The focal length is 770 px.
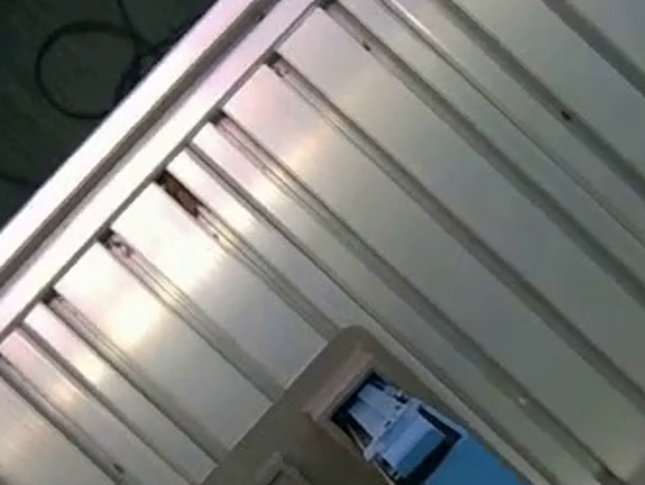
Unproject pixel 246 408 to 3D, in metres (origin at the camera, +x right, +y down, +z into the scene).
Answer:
(-0.037, 0.080, 0.368)

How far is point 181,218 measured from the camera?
376 millimetres

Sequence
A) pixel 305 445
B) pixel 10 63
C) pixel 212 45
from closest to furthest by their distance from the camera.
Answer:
pixel 305 445
pixel 212 45
pixel 10 63

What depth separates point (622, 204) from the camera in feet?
1.295

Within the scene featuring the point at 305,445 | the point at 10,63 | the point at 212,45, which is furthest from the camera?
the point at 10,63

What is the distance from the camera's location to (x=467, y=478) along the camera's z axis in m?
0.215

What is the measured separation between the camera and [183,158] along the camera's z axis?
0.379m

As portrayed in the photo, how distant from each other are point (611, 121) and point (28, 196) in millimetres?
995

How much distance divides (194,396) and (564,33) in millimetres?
260

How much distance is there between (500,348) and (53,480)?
0.747ft

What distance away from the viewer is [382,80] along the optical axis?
1.285ft

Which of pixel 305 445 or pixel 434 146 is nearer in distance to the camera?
pixel 305 445

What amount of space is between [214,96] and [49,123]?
90.9 centimetres

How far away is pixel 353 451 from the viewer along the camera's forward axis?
328mm

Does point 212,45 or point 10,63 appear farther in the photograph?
point 10,63

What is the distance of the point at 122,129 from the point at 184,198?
45 mm

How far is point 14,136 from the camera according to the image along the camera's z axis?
1196mm

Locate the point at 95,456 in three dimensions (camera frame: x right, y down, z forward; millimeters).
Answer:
(-110, 104, 364)

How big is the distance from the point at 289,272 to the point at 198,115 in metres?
0.090

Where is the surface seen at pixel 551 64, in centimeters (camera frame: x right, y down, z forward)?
(11.5, -8.9, 39.9)

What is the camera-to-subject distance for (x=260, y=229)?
1.246 feet

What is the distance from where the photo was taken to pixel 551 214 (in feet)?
1.291
